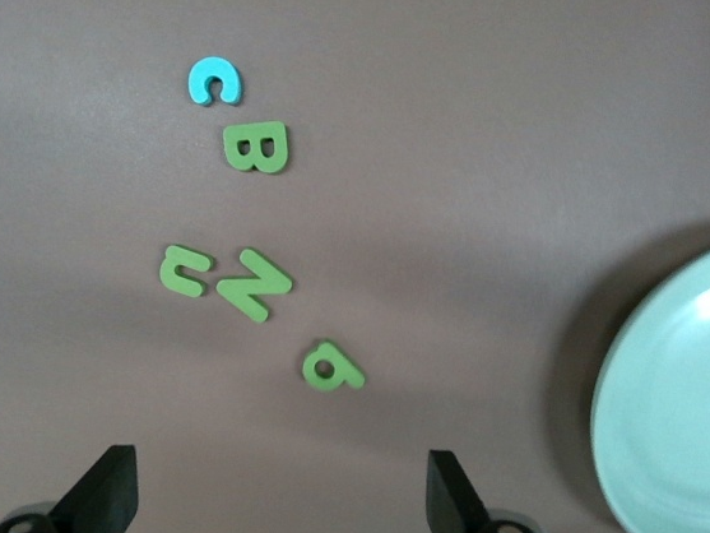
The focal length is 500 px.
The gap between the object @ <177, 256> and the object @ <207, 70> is 0.07 m.
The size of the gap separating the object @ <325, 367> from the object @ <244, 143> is 0.09 m.
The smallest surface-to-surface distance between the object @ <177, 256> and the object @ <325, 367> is 0.07 m.
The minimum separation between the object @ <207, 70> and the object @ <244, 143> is 0.01 m.
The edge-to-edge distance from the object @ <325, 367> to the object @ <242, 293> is 0.03 m.
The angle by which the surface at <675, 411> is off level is 1 deg.
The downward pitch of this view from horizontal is 80 deg.
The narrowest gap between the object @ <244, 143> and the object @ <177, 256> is 0.05 m.
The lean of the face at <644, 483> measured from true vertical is 68 deg.
